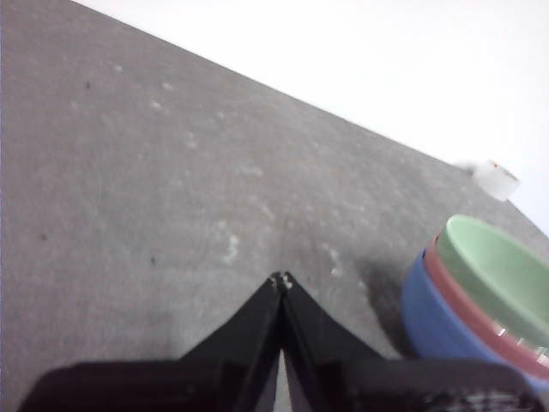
By how much should the gripper move forward to bring its tips level with the green bowl near [500, 275]? Tell me briefly. Answer: 240 mm or so.
Alignment to the blue bowl near [437, 334], two components please: lateral and vertical. Answer in a sentence. Answer: Slide 125 mm right and 134 mm down.
From where the fingers are now, what move reaches the red bowl near [496, 338]? Give all three directions. Answer in a sentence. Answer: That's 158 mm right, 120 mm down and 121 mm forward.
How far should I advance the hand so its fingertips are level with the blue bowl near [437, 334]? Tell me briefly. Answer: 143 mm more.
